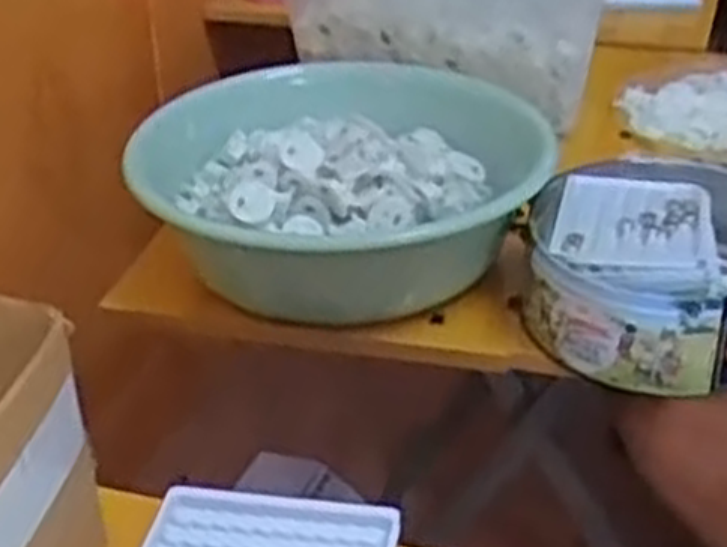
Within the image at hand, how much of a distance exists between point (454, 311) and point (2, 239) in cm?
54.1

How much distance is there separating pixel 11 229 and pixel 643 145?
1.969 ft

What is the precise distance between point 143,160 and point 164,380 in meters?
0.607

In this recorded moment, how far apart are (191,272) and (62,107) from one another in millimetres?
403

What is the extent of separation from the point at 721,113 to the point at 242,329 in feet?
1.619

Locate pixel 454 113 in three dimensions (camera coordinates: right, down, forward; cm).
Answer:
(6.9, -12.1, 90.6)

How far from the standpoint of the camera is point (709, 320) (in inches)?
28.05

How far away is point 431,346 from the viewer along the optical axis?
0.797 m

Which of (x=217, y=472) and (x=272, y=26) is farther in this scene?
(x=217, y=472)

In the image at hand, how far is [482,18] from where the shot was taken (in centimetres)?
99.9

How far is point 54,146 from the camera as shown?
45.20 inches

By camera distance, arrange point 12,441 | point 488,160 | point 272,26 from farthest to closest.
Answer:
point 272,26 > point 488,160 > point 12,441

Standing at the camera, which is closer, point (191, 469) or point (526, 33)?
point (526, 33)

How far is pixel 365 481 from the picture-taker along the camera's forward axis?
1468mm

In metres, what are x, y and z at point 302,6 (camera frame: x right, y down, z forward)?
(-0.052, -0.227, 1.020)

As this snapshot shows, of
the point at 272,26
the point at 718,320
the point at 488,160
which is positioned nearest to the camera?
the point at 718,320

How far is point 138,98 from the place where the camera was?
1.248 meters

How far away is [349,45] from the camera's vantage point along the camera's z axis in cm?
101.1

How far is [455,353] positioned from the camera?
2.613 ft

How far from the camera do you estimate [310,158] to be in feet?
2.794

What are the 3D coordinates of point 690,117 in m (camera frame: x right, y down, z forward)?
(0.286, -0.136, 1.050)

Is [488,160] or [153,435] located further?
[153,435]

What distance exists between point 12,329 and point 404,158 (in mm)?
352
